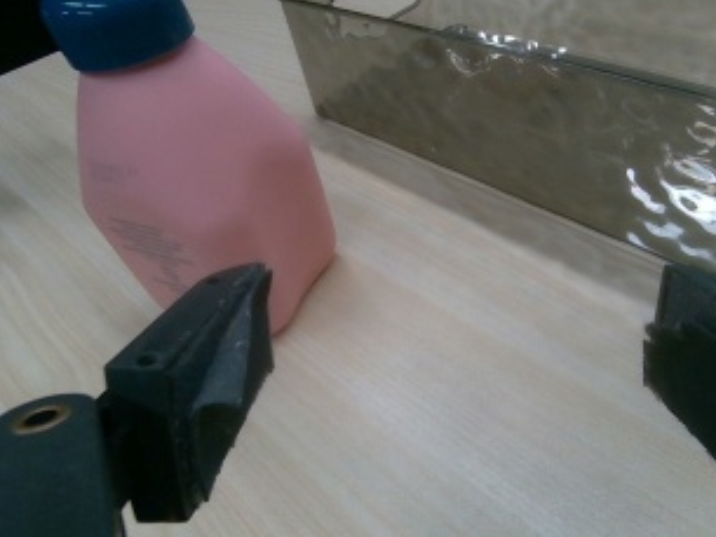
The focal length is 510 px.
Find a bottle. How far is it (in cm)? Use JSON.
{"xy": [203, 200], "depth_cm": 16.3}
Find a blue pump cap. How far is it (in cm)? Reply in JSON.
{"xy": [118, 19], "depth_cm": 13.9}
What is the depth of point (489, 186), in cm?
26.2
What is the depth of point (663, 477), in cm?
15.8
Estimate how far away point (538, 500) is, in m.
0.158
